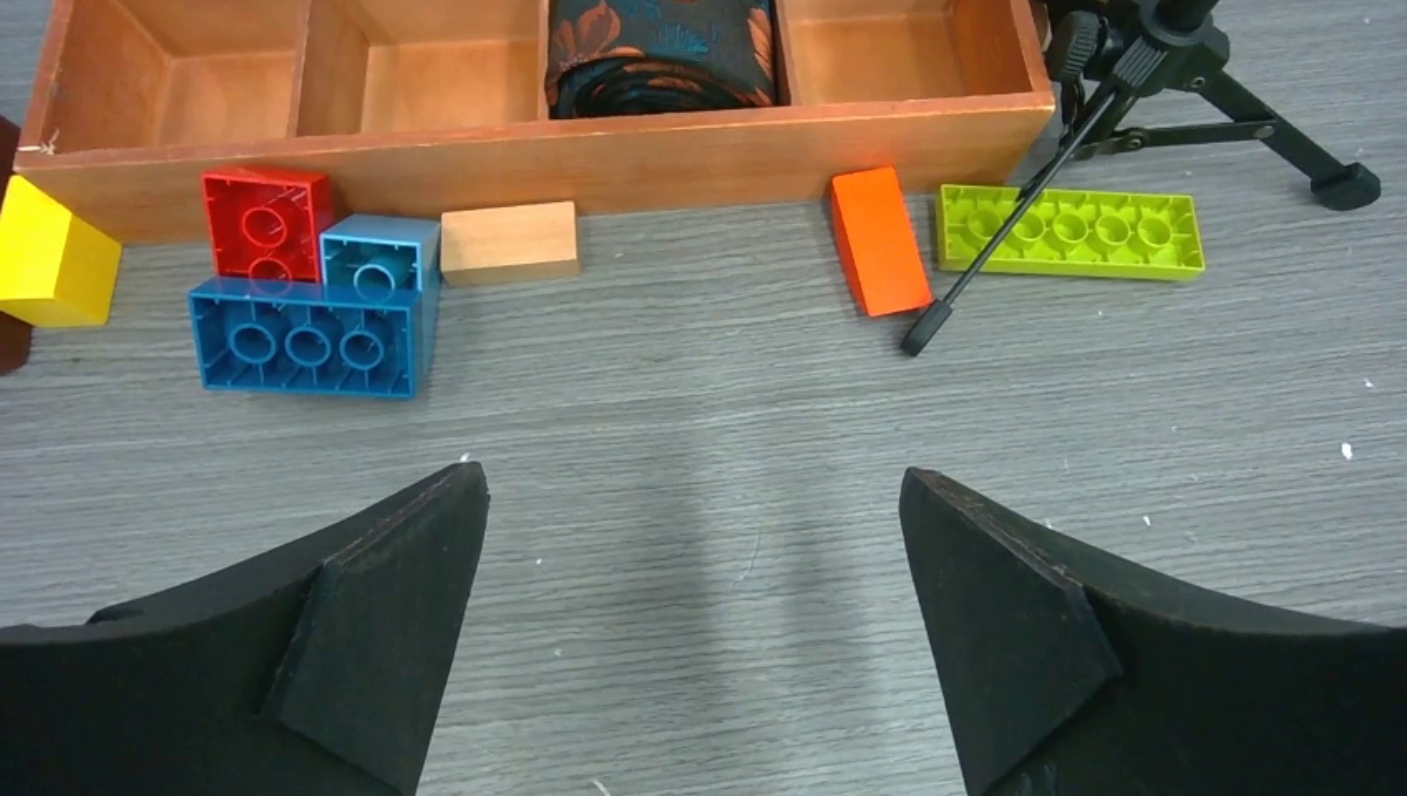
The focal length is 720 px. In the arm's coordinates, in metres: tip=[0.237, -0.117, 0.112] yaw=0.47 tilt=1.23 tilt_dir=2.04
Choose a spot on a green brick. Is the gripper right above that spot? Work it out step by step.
Green brick: pixel (1092, 232)
Spot straight below the gripper: (685, 558)
Error right in the picture ≈ 0.153 m
Error up in the picture ≈ 0.121 m
Picture right, in the arm's axes = (cos(yaw), sin(yaw)) = (cos(0.47), sin(0.47)) = (0.892, 0.453)
Picture up, in the arm's axes = (-sin(yaw), cos(yaw)) = (-0.453, 0.892)
Move = error right × picture right + error up × picture up = 0.153 × (0.892, 0.453) + 0.121 × (-0.453, 0.892) = (0.082, 0.177) m
Target = tip + move = (0.237, -0.117) + (0.082, 0.177) = (0.319, 0.060) m
Length of the move = √(0.082² + 0.177²) = 0.195 m
Lined up (within 0.02 m)? 0.195 ≥ 0.02, so no
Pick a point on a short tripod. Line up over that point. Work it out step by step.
Short tripod: pixel (1140, 45)
Spot straight below the gripper: (685, 558)
Error right in the picture ≈ 0.142 m
Error up in the picture ≈ 0.149 m
Picture right, in the arm's axes = (cos(yaw), sin(yaw)) = (cos(0.47), sin(0.47)) = (0.892, 0.453)
Picture up, in the arm's axes = (-sin(yaw), cos(yaw)) = (-0.453, 0.892)
Move = error right × picture right + error up × picture up = 0.142 × (0.892, 0.453) + 0.149 × (-0.453, 0.892) = (0.059, 0.197) m
Target = tip + move = (0.237, -0.117) + (0.059, 0.197) = (0.296, 0.080) m
Length of the move = √(0.059² + 0.197²) = 0.206 m
Already lined up (within 0.02 m)? 0.206 ≥ 0.02, so no
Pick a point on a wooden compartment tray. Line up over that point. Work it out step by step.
Wooden compartment tray: pixel (379, 92)
Spot straight below the gripper: (685, 558)
Error right in the picture ≈ -0.129 m
Error up in the picture ≈ 0.186 m
Picture right, in the arm's axes = (cos(yaw), sin(yaw)) = (cos(0.47), sin(0.47)) = (0.892, 0.453)
Picture up, in the arm's axes = (-sin(yaw), cos(yaw)) = (-0.453, 0.892)
Move = error right × picture right + error up × picture up = -0.129 × (0.892, 0.453) + 0.186 × (-0.453, 0.892) = (-0.199, 0.107) m
Target = tip + move = (0.237, -0.117) + (-0.199, 0.107) = (0.038, -0.010) m
Length of the move = √((-0.199)² + 0.107²) = 0.226 m
Already lined up (within 0.02 m)? 0.226 ≥ 0.02, so no
